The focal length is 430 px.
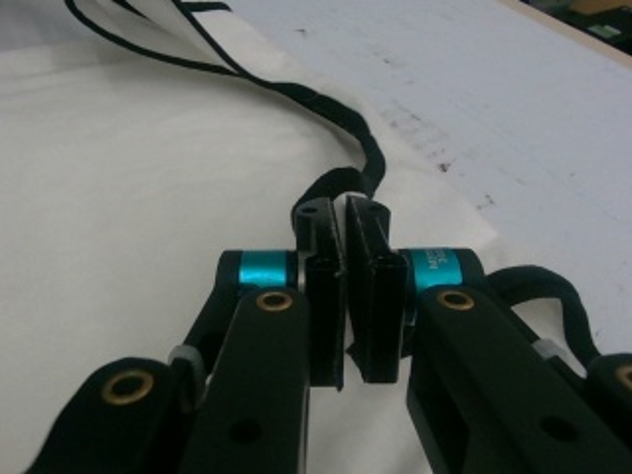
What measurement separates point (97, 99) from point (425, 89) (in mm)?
220

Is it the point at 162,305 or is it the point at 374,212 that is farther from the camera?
the point at 162,305

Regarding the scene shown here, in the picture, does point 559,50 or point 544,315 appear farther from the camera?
point 559,50

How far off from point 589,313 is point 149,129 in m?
0.242

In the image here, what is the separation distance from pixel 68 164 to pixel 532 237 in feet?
0.789

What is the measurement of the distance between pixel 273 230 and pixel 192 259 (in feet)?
0.133

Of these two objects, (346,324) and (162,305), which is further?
(162,305)

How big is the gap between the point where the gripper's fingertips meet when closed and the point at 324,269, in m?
0.029

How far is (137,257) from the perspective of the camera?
0.181 m

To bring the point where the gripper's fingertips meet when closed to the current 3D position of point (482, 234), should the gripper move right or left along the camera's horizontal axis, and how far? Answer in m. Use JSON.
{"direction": "right", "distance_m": 0.080}

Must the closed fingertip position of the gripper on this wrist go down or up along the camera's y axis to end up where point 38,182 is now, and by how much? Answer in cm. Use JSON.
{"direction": "up", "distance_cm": 3.3}

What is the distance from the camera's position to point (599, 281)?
21.3 cm

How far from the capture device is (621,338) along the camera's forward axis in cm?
19.3

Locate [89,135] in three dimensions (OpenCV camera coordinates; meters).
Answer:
(-0.124, -0.056, 0.228)

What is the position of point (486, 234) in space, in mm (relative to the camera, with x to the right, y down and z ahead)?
(86, -1, 221)

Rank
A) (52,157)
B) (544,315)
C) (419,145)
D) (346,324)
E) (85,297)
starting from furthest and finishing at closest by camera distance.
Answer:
(419,145) → (52,157) → (544,315) → (85,297) → (346,324)

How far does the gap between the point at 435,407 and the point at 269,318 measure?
1.27 inches

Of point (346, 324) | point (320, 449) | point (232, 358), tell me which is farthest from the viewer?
point (320, 449)

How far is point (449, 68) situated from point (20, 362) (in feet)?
1.106

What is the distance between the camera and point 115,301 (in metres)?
0.166

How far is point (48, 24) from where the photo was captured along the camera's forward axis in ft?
0.993

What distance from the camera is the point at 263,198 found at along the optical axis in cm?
21.6

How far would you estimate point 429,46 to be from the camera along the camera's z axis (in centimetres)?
36.3

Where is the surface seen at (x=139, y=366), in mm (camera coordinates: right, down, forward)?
(-25, 19, 60)

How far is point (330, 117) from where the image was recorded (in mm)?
260

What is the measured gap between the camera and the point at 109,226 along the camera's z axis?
0.190 metres

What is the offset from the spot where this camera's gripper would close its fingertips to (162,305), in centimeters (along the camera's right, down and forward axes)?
(-6.4, 2.1, 5.6)
